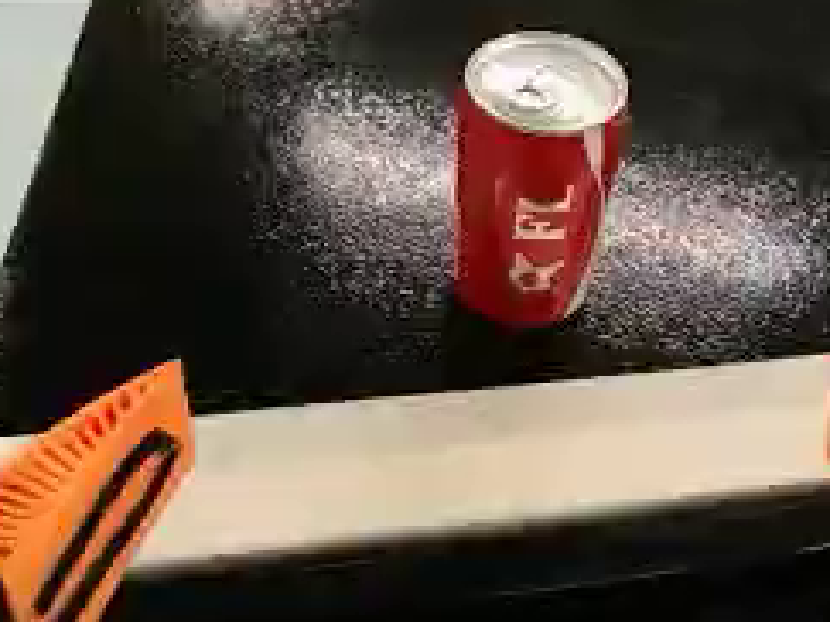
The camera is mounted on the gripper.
**Question:** The red can length?
**Answer:** 4.6 in

**Question:** Width of the red can greater than 1 in?
**Answer:** Yes

**Question:** Between the red can and the fridge, which is at greater depth?
**Answer:** The fridge

**Question:** I'm wondering how far the fridge is from the red can.
**Answer:** 8.7 in

